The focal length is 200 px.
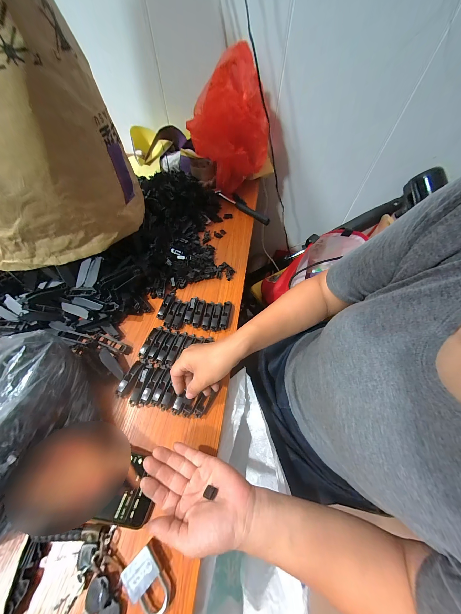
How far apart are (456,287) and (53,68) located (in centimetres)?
50.9

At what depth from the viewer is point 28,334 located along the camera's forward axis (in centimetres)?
32.1

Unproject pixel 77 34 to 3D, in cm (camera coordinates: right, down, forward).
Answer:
(-44.1, -78.5, 57.4)

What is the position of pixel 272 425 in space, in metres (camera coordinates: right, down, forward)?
(0.084, 0.237, 0.396)

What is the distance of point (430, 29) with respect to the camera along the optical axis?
0.729 meters

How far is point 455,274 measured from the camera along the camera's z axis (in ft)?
0.541

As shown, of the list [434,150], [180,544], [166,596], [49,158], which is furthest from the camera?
[434,150]

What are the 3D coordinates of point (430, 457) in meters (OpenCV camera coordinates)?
(0.150, 0.113, 0.149)

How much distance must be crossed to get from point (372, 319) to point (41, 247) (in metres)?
0.525

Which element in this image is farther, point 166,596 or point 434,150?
point 434,150

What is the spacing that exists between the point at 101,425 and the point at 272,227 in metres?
1.054

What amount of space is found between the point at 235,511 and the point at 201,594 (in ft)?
0.671

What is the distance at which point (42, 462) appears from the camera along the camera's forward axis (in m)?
0.250

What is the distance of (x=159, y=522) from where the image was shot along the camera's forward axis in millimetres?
221

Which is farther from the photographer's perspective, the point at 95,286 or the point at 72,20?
the point at 72,20

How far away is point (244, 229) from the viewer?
0.608 metres

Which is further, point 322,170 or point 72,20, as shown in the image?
point 322,170

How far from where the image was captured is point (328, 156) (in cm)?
98.5

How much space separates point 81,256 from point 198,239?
0.930 ft

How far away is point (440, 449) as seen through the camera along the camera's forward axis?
14.6 centimetres

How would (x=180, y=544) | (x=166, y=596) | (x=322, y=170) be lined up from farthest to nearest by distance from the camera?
1. (x=322, y=170)
2. (x=166, y=596)
3. (x=180, y=544)

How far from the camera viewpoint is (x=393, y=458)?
0.165 metres

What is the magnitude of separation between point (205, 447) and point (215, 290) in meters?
0.317
